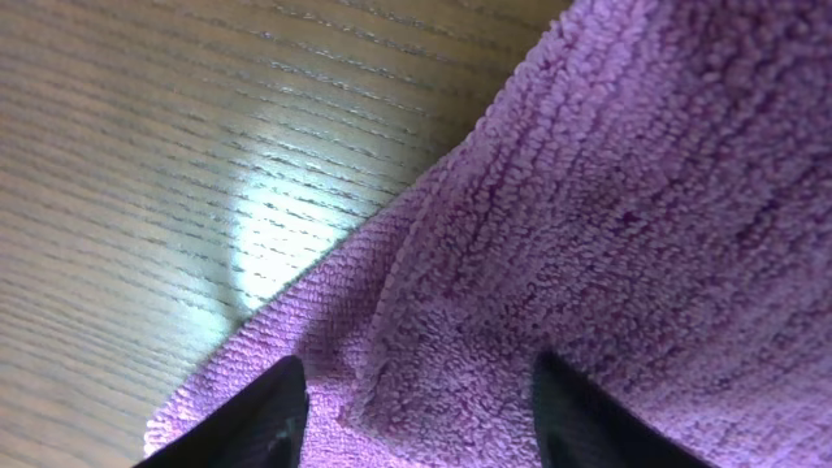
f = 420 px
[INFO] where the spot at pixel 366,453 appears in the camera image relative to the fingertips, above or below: Below.
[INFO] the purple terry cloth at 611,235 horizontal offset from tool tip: Right by 4 centimeters.
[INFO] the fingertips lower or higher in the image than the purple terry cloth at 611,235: Lower.
